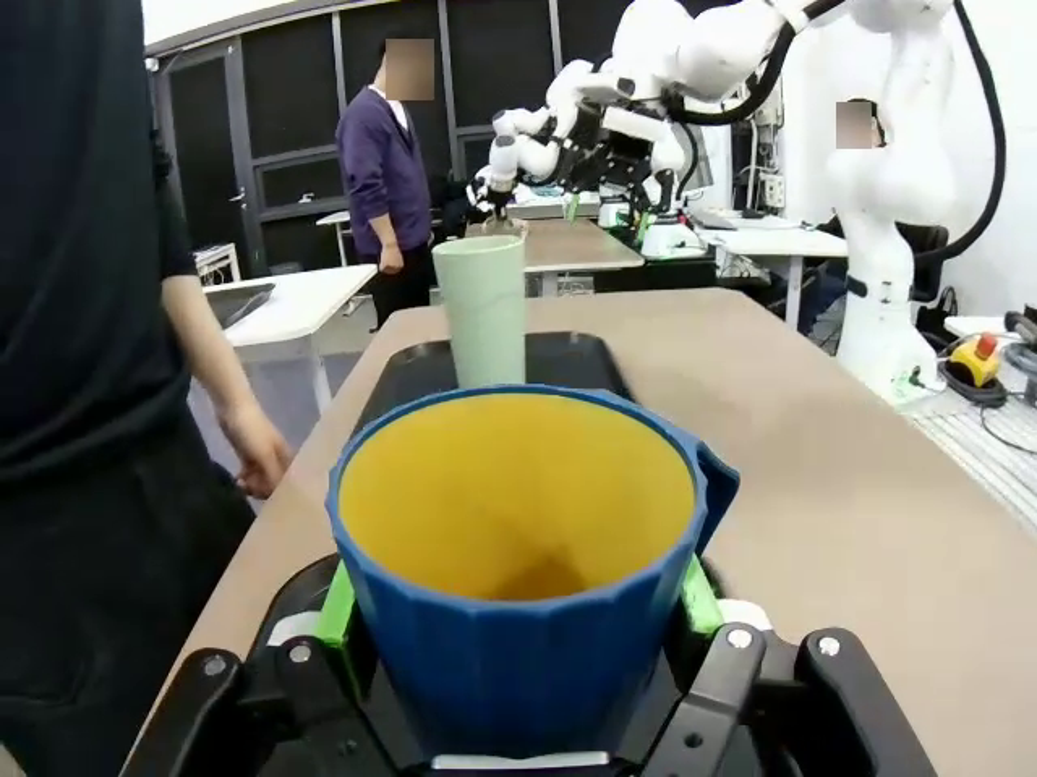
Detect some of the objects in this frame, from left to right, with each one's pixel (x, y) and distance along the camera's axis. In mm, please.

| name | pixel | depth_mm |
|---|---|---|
| white table | [209, 261] | 3370 |
| black tray | [229, 306] | 1082 |
| white table | [285, 327] | 961 |
| white table | [341, 220] | 3873 |
| light green cup | [480, 279] | 524 |
| black tray | [569, 360] | 681 |
| white table | [765, 238] | 1998 |
| white table | [955, 424] | 735 |
| white table | [960, 326] | 1011 |

